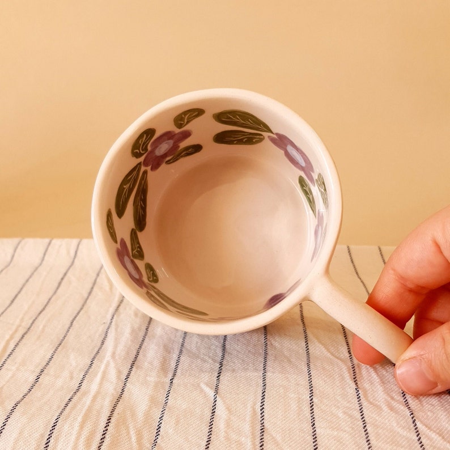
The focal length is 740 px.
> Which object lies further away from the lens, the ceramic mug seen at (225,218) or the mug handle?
the ceramic mug
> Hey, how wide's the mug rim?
3.5 in
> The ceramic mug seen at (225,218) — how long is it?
5.8 in
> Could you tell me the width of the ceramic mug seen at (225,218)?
4.0 in
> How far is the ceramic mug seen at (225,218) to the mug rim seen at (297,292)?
3.0 in
